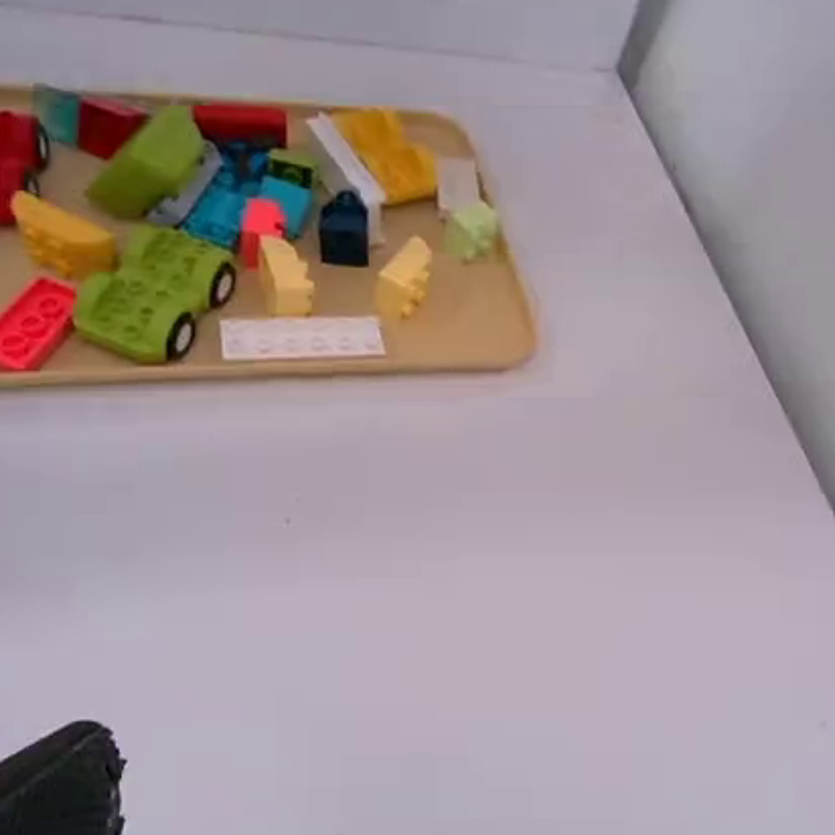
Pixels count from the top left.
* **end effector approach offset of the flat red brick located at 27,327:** 36 cm
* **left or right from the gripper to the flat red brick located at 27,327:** left
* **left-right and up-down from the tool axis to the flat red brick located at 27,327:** left: 26 cm, down: 5 cm
